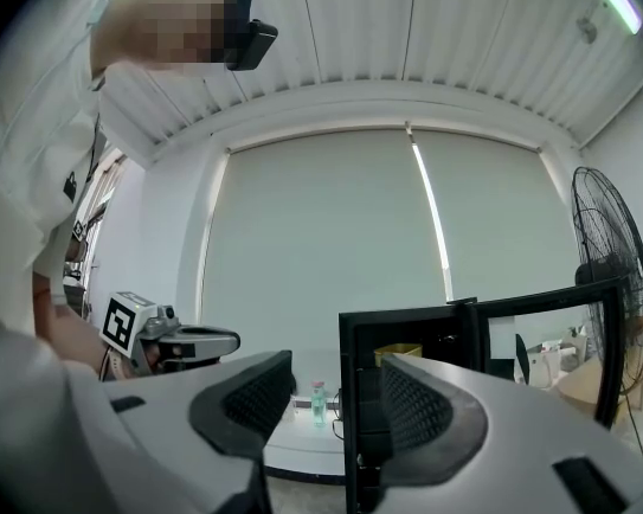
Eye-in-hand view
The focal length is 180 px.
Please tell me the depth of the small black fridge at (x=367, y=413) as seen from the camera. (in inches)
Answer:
22
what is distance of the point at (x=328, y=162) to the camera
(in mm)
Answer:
1365
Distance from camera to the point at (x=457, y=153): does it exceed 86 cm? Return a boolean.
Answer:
True
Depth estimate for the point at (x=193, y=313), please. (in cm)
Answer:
117
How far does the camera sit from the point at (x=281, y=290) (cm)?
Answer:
113
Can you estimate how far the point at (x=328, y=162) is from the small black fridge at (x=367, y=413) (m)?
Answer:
1.63
